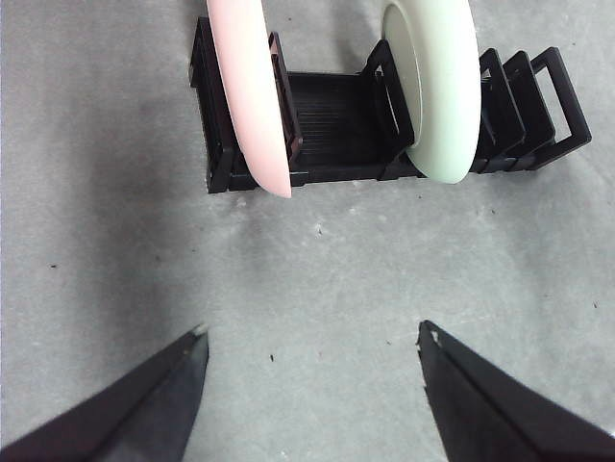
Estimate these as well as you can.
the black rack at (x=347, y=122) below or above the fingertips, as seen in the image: Above.
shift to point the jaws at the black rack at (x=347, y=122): Right: 3.3cm / up: 1.8cm.
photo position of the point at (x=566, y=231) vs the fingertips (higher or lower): Higher.
